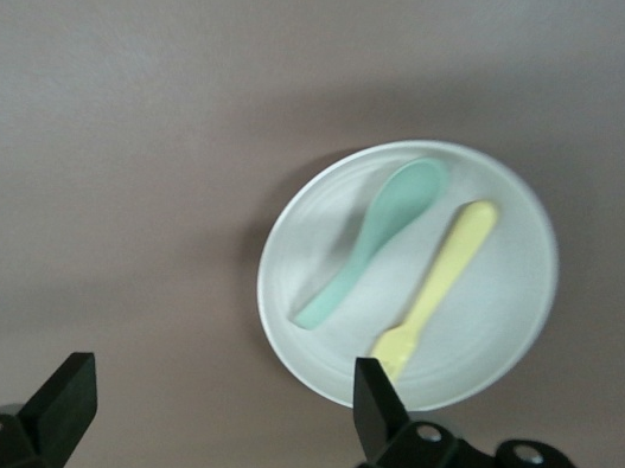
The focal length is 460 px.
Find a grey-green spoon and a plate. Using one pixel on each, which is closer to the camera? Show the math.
Grey-green spoon: pixel (418, 183), depth ~ 30.4 cm
Plate: pixel (489, 321), depth ~ 33.9 cm
Comparison: 30.4 < 33.9
Closer to the camera: grey-green spoon
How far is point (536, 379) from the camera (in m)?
0.363
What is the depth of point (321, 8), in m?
0.293
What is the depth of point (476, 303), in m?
0.339
